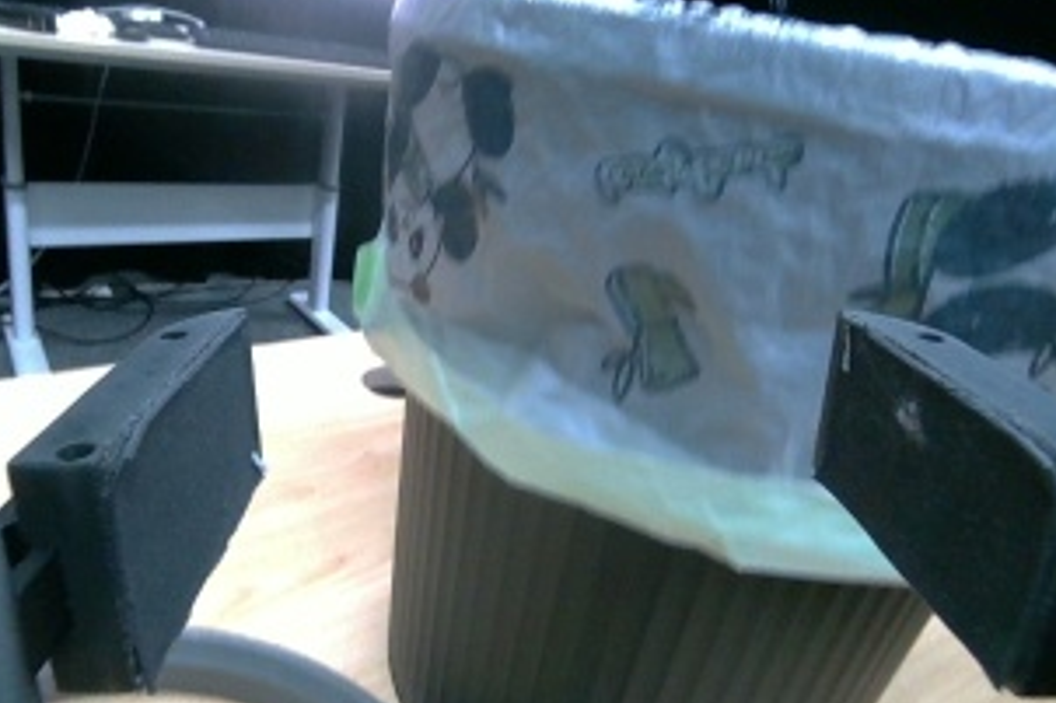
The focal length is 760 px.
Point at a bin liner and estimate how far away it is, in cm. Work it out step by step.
Pixel: (690, 173)
Edge pixels: (730, 565), (821, 27)
Apparent size = sqrt((821 - 730)**2 + (565 - 27)**2) = 546 px
True size ~ 11.7 cm
Depth = focal length * true size / apparent size = 760 * 11.7 / 546 = 16.3 cm
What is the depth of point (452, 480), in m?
0.242
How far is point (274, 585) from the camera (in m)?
0.358
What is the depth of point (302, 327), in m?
2.024
